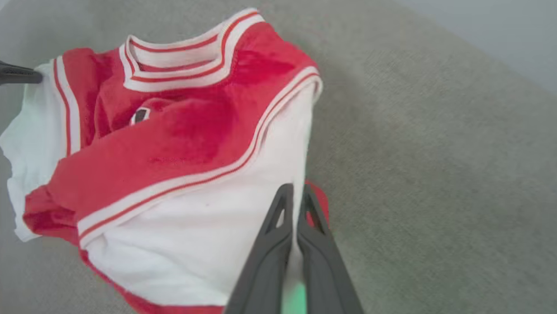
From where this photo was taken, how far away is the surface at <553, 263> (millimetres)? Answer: 136 mm.
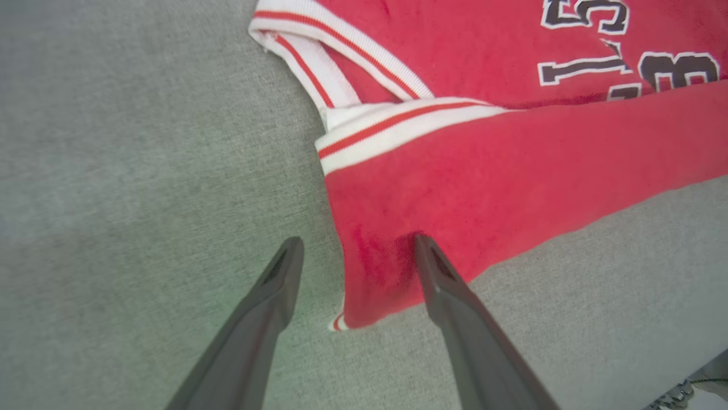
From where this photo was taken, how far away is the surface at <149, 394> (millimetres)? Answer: 125 mm.
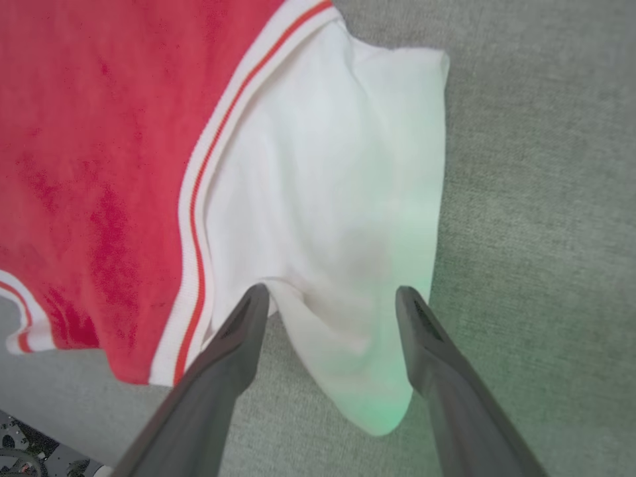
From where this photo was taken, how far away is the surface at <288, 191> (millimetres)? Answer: 139 mm.
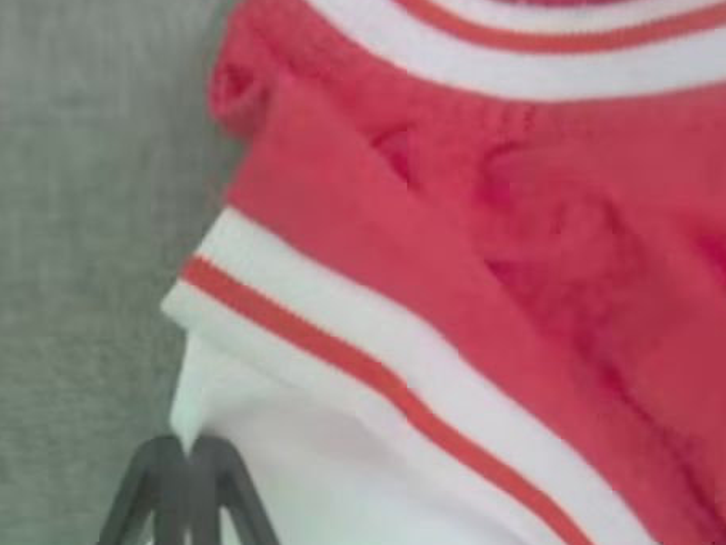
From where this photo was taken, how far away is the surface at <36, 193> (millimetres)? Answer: 120 mm.
